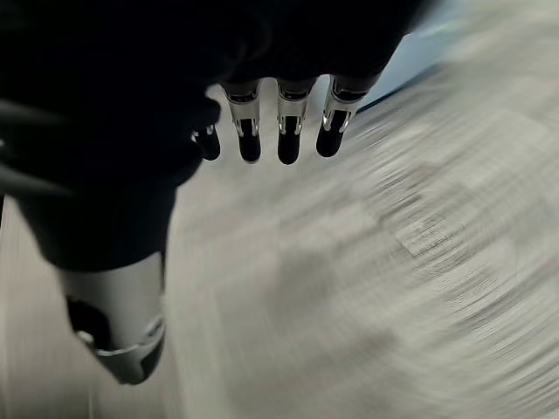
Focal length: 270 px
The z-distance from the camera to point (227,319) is 60.9 cm.
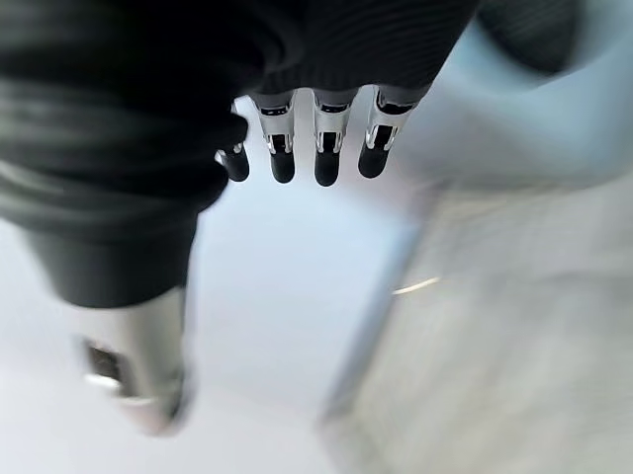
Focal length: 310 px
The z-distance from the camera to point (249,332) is 112.8 cm.
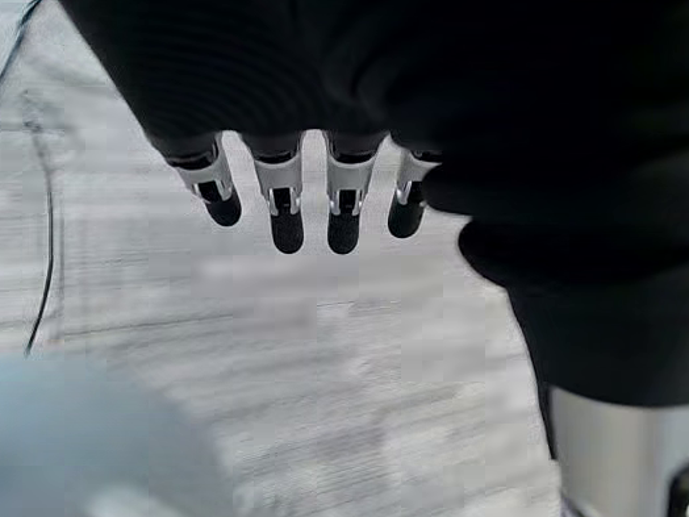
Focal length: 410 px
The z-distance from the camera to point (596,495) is 7.5 cm.
